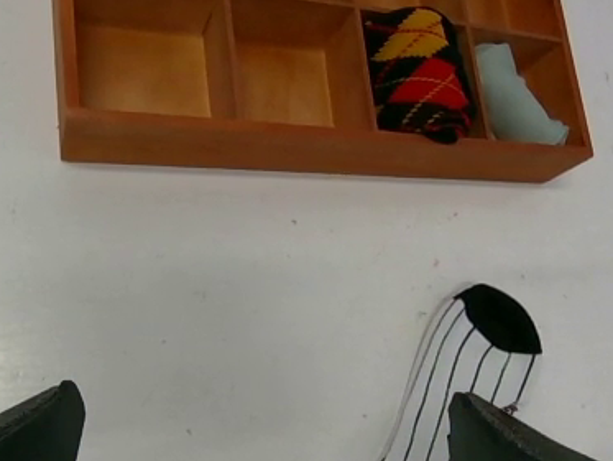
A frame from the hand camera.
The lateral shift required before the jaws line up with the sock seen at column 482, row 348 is 13.4 cm to the right.
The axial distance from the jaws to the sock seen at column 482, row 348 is 18.5 cm.
